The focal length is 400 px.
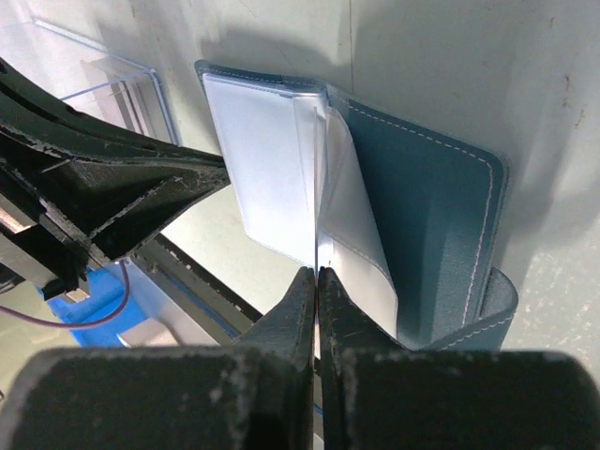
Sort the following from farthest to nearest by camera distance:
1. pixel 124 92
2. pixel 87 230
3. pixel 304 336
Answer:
pixel 124 92
pixel 87 230
pixel 304 336

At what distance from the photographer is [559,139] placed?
10.2 cm

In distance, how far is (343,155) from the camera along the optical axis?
5.57 inches

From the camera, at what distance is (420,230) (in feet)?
0.48

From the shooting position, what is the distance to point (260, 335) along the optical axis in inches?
3.28

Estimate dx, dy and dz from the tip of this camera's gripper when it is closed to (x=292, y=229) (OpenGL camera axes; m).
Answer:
(-0.010, 0.016, -0.048)

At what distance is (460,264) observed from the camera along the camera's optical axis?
142 mm

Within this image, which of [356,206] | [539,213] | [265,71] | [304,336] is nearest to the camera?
[304,336]

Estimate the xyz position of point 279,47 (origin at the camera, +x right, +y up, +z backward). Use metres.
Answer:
(-0.008, 0.069, -0.158)

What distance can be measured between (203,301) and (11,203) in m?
0.29

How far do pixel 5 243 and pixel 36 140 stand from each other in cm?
4.4

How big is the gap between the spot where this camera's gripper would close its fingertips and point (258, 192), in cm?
6.9

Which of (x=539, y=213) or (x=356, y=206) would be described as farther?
(x=356, y=206)

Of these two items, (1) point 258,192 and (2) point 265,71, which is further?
(1) point 258,192

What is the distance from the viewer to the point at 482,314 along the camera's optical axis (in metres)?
0.15

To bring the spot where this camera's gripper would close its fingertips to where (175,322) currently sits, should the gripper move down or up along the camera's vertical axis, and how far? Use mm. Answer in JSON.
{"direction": "down", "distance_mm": 125}

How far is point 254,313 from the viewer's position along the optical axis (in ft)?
1.14

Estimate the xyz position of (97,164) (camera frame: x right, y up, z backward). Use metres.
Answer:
(-0.088, 0.026, -0.179)

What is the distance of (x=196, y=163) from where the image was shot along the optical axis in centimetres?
21.3

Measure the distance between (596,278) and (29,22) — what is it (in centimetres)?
44.3

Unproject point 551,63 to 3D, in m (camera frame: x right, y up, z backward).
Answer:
(0.061, 0.039, -0.094)

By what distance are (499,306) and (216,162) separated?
0.16m

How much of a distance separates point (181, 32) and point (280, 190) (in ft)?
0.31

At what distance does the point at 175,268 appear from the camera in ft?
1.45

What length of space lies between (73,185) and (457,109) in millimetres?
165

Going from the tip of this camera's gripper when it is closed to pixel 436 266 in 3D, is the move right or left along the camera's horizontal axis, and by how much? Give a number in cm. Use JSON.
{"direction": "right", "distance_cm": 4.5}
